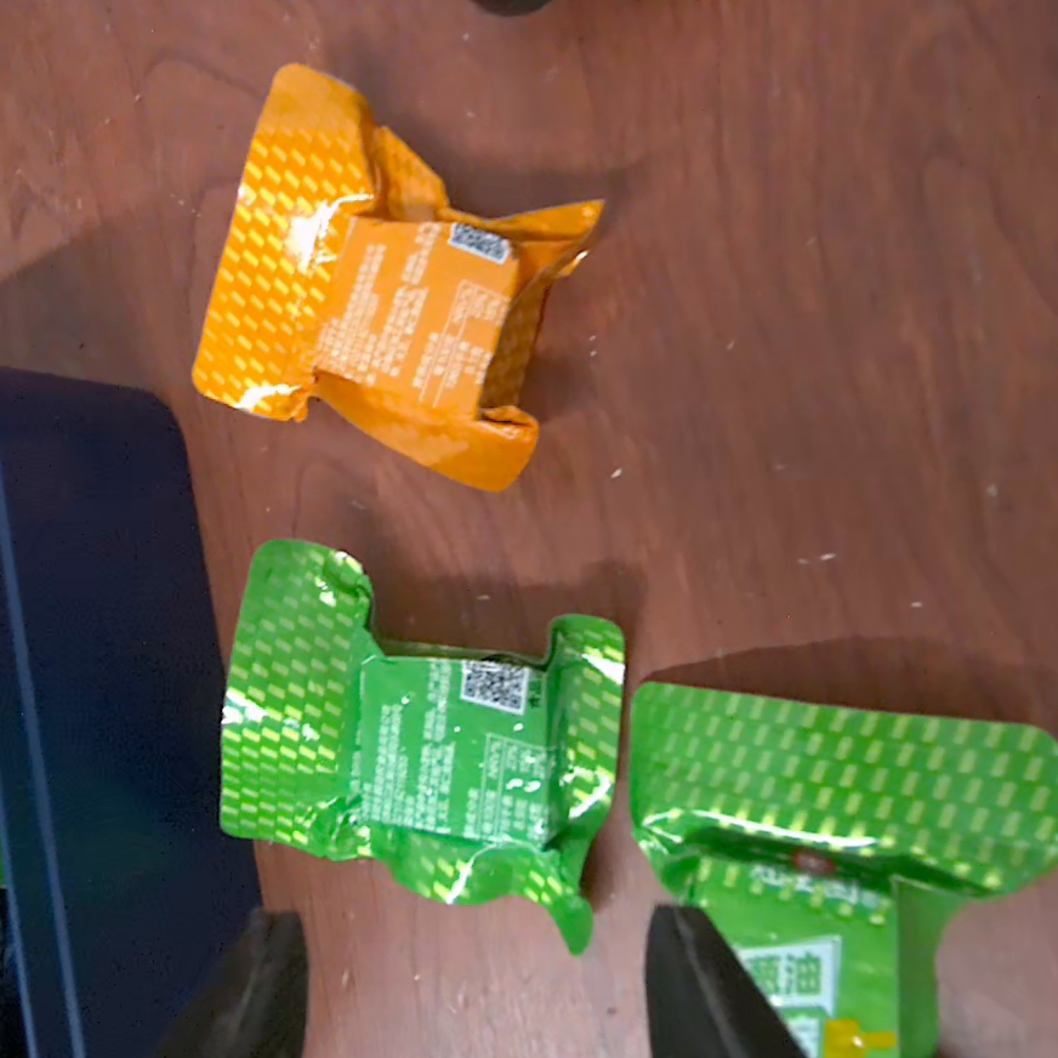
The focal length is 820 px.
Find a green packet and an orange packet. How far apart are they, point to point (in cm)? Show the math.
Green packet: pixel (436, 761), depth ~ 15.7 cm
Orange packet: pixel (379, 295), depth ~ 16.4 cm
Offset across the image ~ 8.6 cm
Depth offset = 16.4 - 15.7 = 0.7 cm
Total distance = sqrt(offset across the image**2 + depth offset**2) = sqrt(8.6**2 + 0.7**2) = 8.6 cm
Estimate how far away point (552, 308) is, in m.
0.166
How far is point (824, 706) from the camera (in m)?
0.132
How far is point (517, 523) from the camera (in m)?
0.169
